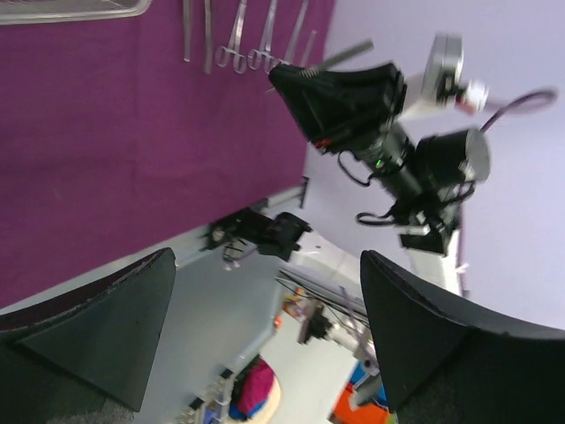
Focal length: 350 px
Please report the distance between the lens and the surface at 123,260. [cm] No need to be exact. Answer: about 49cm
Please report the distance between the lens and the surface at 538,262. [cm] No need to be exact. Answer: about 72cm
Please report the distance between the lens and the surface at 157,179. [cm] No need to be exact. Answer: about 49cm
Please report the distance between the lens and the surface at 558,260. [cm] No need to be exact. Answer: about 71cm
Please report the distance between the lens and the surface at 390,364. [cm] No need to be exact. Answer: about 11cm
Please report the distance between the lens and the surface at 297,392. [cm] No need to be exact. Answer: about 216cm
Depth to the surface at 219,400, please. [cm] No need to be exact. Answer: about 94cm
